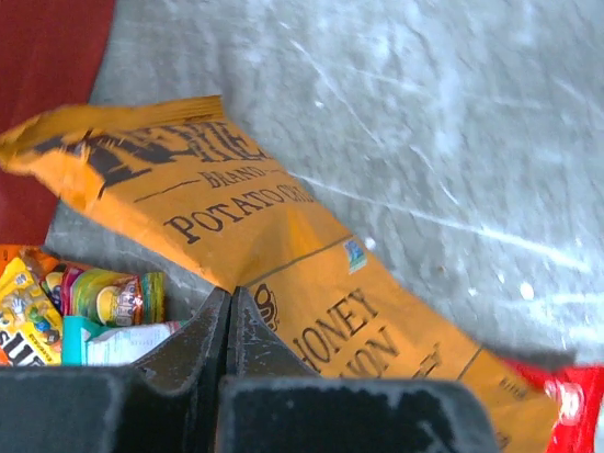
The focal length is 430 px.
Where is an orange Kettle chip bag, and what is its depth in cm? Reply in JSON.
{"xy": [169, 174], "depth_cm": 17.6}
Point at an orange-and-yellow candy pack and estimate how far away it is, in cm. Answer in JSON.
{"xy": [23, 320], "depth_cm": 32.5}
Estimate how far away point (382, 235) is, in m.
0.28
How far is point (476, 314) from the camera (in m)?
0.26
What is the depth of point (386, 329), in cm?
22.0
